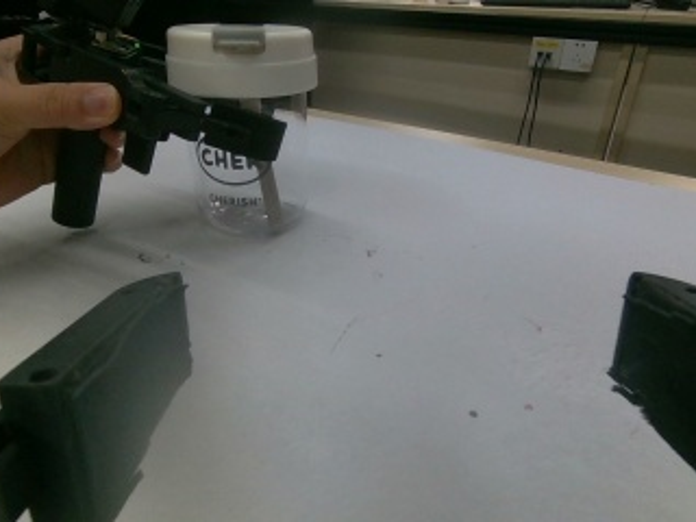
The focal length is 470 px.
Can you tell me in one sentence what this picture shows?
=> A hand holds a black handheld gripper-like device in front of a clear, white-topped container on a pale table, with two dark gripper jaws in the foreground.
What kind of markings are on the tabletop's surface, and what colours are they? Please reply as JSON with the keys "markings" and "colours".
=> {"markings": "small scattered spots and faint scuffs", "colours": ["dark grey", "reddish"]}
How much distance separates the camera from the point at x=655, y=388? Reply in plain English.
=> The point at x=655, y=388 sits 8.2 cm from the camera.
Less than 46 cm between the lens and the white lid seen at x=240, y=59? Answer yes or no.
=> Yes.
Please compare the point at x=353, y=138 and the point at x=490, y=83 and say which is nearer to the camera. Reply in plain English.
=> Between the point at x=353, y=138 and the point at x=490, y=83, the one more in the foreground is the point at x=353, y=138.
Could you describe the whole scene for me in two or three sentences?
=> Two dark gripper jaws reach in from the lower left and right over a pale tabletop with a few small marks. At the upper left, a hand holds a black device in front of a clear container with a white lid and dark printing. Behind the table is a beige panel with a white power socket and dark cables plugged in.
